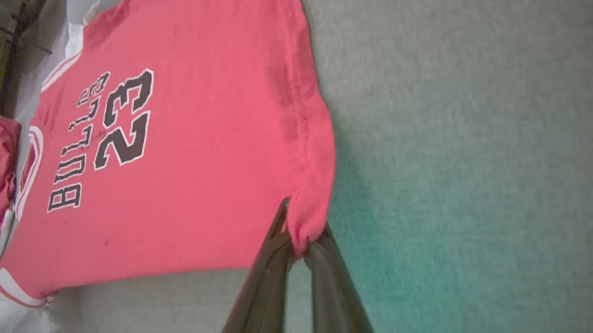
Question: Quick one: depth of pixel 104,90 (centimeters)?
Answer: 23.3 centimeters.

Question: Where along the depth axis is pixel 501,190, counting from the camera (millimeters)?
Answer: That's 102 millimeters.

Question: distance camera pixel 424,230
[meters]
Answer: Close to 0.114 meters.

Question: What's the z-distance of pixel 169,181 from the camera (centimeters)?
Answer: The depth is 16.5 centimeters.

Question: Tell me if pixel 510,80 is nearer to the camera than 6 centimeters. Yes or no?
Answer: no

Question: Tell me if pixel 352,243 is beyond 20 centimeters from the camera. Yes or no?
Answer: no

